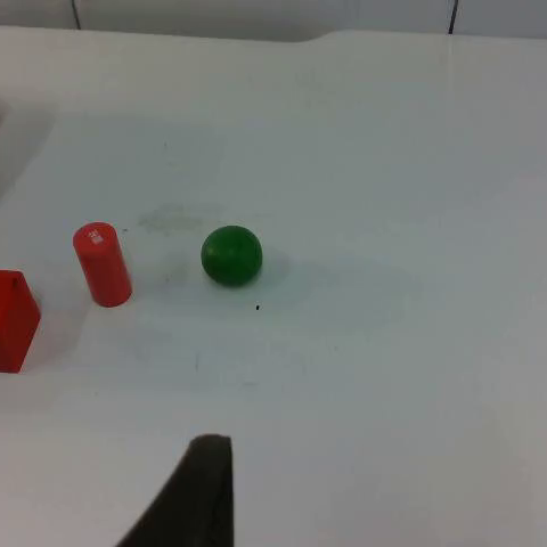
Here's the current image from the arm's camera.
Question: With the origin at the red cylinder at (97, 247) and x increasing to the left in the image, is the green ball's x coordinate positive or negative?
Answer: negative

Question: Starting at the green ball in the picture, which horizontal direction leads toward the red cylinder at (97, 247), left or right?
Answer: left

